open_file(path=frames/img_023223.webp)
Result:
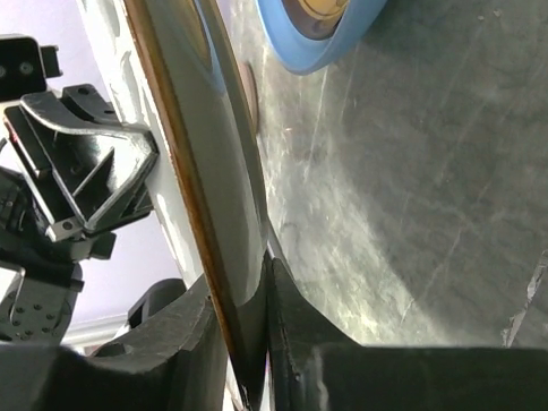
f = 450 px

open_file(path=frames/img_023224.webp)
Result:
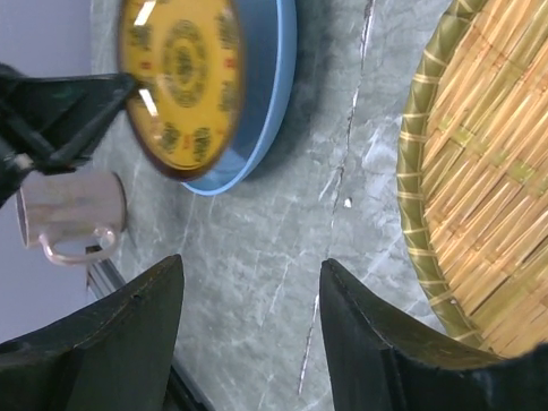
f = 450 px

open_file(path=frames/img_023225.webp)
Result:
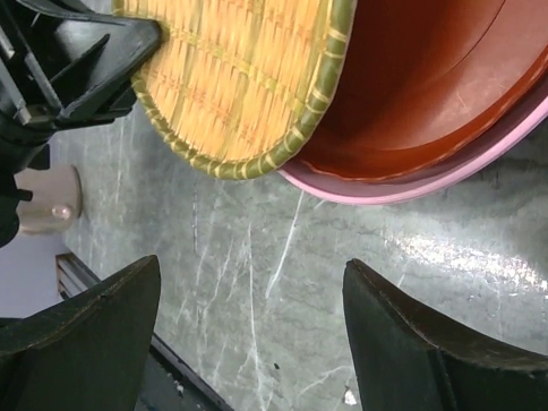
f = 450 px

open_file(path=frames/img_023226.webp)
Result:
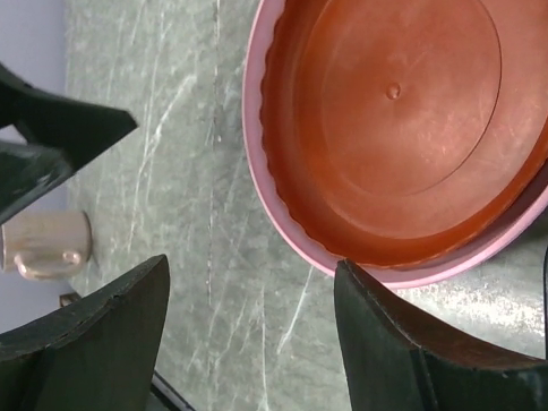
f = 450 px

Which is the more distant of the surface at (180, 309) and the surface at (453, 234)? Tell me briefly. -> The surface at (180, 309) is the more distant one.
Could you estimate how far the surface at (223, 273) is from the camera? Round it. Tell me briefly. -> It's roughly 37 centimeters from the lens.
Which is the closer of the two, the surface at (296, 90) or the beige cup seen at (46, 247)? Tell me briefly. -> The nearer one is the surface at (296, 90).
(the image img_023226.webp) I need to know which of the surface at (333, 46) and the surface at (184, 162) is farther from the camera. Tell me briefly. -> The surface at (184, 162) is further.
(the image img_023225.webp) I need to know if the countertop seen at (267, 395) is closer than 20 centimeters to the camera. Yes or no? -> No.
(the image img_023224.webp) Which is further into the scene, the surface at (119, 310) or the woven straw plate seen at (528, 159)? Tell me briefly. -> That would be the woven straw plate seen at (528, 159).
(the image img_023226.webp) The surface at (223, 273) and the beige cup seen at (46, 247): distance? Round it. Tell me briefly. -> I'd say 38 centimeters.
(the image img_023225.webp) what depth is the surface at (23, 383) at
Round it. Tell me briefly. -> It's 7 centimeters away.
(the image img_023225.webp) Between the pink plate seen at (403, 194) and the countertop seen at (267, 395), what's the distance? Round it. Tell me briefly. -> Looks like 19 centimeters.
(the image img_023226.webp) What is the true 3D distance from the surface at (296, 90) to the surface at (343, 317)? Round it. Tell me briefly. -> Just about 18 centimeters.
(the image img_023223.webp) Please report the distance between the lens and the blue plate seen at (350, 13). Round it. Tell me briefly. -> I'd estimate 14 centimeters.
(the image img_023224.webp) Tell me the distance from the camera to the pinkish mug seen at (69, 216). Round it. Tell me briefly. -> The depth is 52 centimeters.
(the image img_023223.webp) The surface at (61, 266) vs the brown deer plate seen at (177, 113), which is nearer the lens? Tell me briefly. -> That would be the brown deer plate seen at (177, 113).
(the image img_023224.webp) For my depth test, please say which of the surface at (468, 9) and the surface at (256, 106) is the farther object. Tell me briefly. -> It would be the surface at (256, 106).
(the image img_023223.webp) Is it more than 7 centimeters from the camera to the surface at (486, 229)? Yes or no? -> Yes.
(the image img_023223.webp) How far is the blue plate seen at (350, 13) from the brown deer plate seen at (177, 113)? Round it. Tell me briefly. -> I'd say 9 centimeters.
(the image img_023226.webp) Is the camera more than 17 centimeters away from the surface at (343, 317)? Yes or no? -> No.
